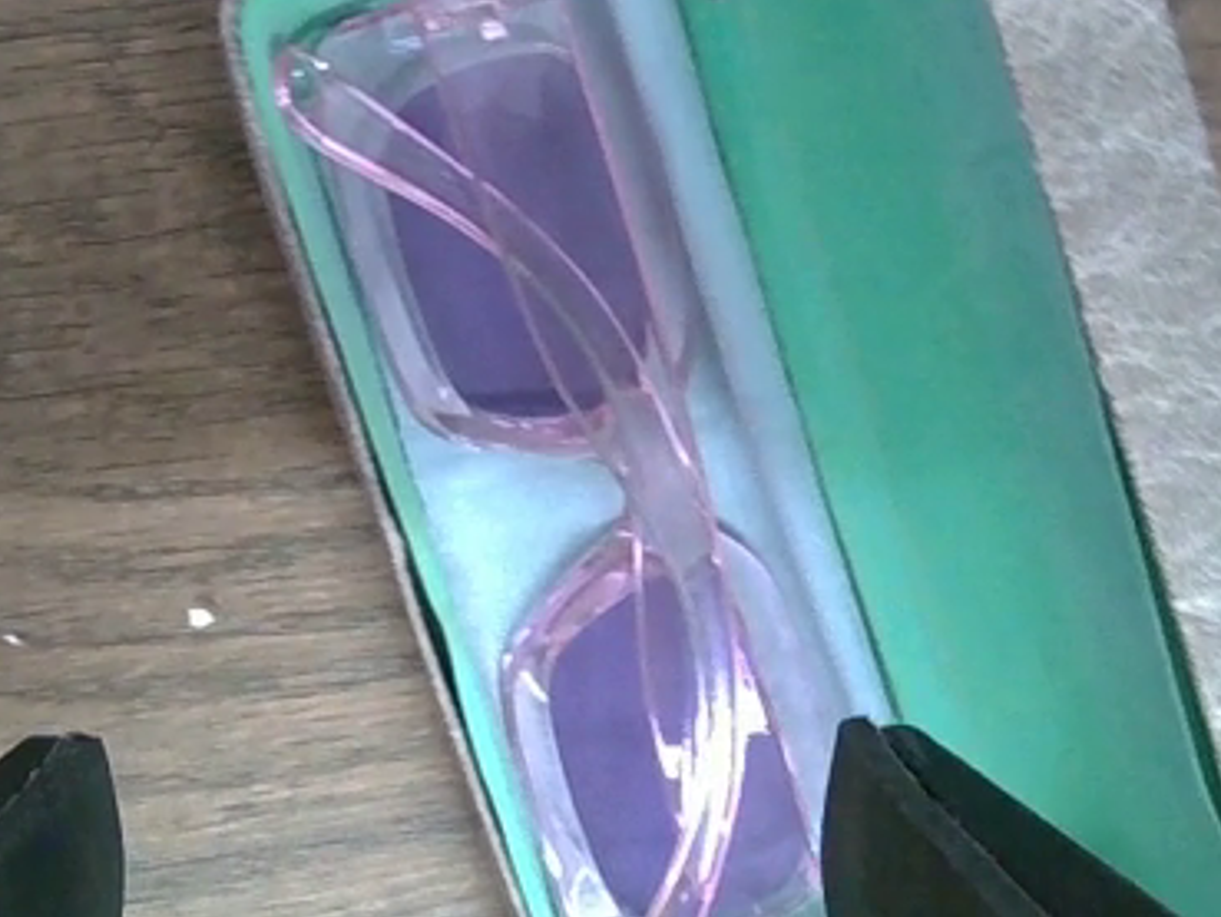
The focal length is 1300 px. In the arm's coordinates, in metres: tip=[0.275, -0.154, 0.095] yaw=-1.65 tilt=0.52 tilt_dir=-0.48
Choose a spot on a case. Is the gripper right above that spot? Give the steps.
Case: pixel (977, 388)
Spot straight below the gripper: (336, 612)
Gap right in the image ≈ 0.061 m
Gap up in the image ≈ 0.030 m
Image right, in the arm's axes = (cos(yaw), sin(yaw)) = (cos(-1.65), sin(-1.65)) = (-0.079, -0.997)
Image up, in the arm's axes = (-sin(yaw), cos(yaw)) = (0.997, -0.079)
Move = gap right · image right + gap up · image up = 0.061 · (-0.079, -0.997) + 0.030 · (0.997, -0.079) = (0.025, -0.063) m
New position = tip + move = (0.275, -0.154) + (0.025, -0.063) = (0.300, -0.217) m
Distance to move = √(0.025² + (-0.063)²) = 0.068 m
Lined up (within 0.02 m)? 0.068 ≥ 0.02, so no
